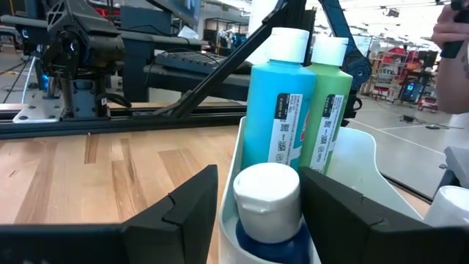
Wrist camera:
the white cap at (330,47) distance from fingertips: 14 cm
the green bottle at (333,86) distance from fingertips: 12 cm
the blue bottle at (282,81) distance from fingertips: 8 cm
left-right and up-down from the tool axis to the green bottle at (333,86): right by 7 cm and up by 3 cm
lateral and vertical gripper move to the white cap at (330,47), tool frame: right by 7 cm and up by 6 cm
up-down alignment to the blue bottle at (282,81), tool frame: up by 3 cm
